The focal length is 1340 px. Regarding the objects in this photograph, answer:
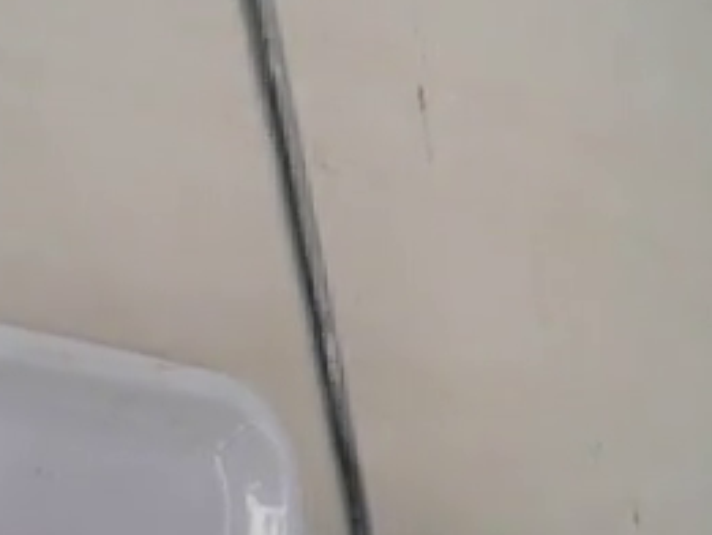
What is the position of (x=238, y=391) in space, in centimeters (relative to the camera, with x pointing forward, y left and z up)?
(32.6, 2.9, -3.0)

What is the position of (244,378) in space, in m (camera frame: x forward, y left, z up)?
(0.342, 0.029, -0.028)

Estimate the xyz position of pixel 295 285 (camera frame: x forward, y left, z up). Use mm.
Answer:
(365, 16, -5)

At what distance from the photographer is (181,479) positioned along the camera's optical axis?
0.31 m

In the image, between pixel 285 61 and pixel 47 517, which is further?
pixel 285 61

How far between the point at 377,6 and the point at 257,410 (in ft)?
0.49

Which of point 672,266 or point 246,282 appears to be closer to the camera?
point 246,282

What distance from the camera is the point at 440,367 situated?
41.4 cm

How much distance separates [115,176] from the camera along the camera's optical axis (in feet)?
1.05

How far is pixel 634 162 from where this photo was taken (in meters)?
0.55

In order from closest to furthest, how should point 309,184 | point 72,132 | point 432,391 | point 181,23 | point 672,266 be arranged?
point 72,132
point 181,23
point 309,184
point 432,391
point 672,266

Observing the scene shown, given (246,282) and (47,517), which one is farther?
(246,282)

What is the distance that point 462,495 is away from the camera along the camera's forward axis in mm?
411

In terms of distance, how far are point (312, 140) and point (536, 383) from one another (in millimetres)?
132

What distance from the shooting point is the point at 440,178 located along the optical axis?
0.43 m

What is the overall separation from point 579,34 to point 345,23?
157mm

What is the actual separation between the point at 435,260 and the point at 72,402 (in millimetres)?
160

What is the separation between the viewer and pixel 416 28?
0.44 m

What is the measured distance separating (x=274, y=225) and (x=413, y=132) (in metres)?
0.08

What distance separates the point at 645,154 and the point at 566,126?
0.226 ft

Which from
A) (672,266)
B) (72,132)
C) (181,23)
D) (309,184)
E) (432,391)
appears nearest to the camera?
(72,132)

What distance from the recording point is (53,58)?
0.31 m

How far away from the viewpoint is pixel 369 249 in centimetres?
39.5
